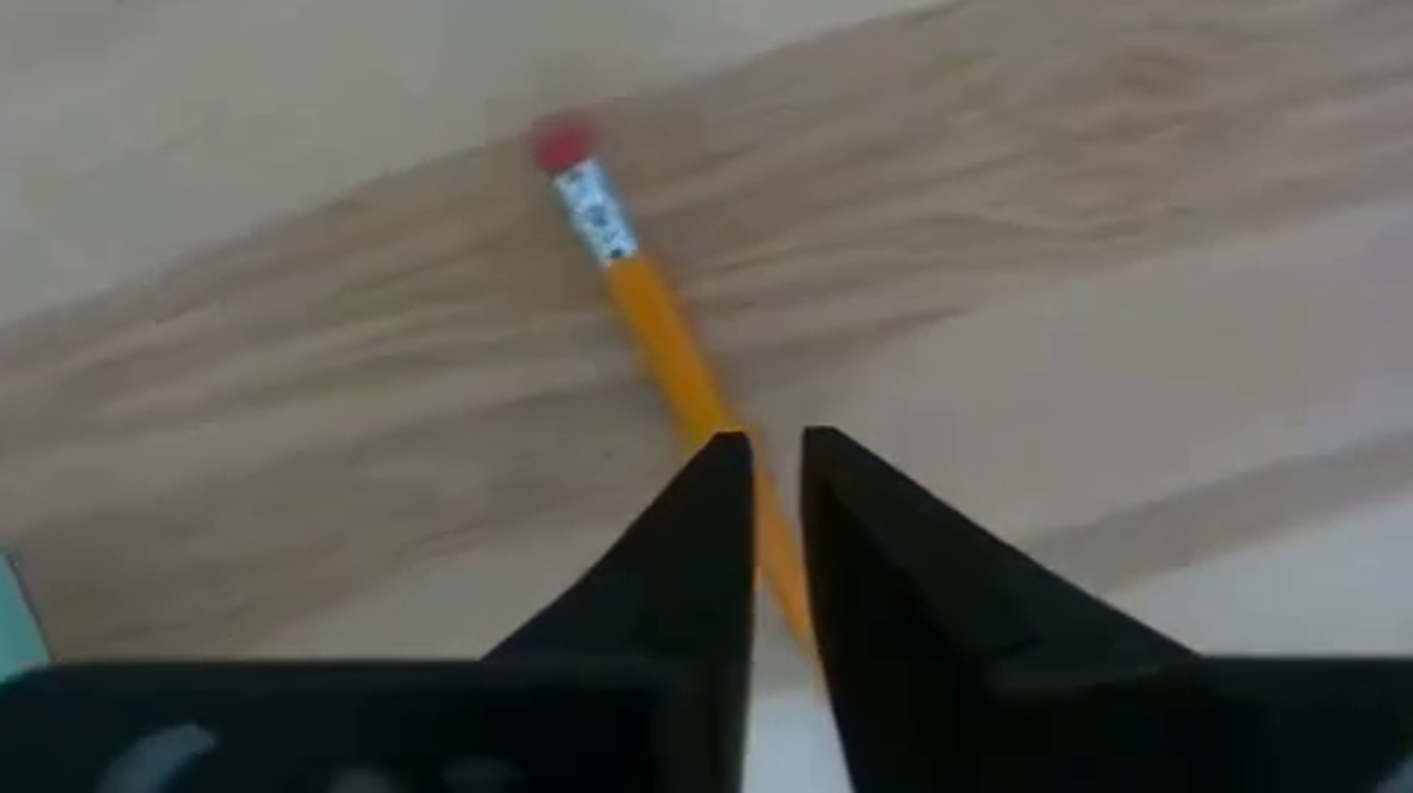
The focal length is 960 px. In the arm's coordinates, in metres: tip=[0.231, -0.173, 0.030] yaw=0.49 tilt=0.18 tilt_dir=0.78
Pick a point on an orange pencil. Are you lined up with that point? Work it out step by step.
Orange pencil: pixel (565, 136)
Going straight down, the gripper lands at: (707, 358)
Offset right in the image: about -0.020 m
Offset up in the image: about 0.033 m
Image right, in the arm's axes = (cos(yaw), sin(yaw)) = (cos(0.49), sin(0.49)) = (0.882, 0.471)
Image up, in the arm's axes = (-sin(yaw), cos(yaw)) = (-0.471, 0.882)
Move = offset right * image right + offset up * image up = -0.020 * (0.882, 0.471) + 0.033 * (-0.471, 0.882) = (-0.033, 0.020) m
New position = tip + move = (0.231, -0.173) + (-0.033, 0.020) = (0.198, -0.153) m
Distance to move = sqrt((-0.033)^2 + 0.020^2) = 0.039 m
Lined up (within 0.02 m)? 0.039 >= 0.02, so no
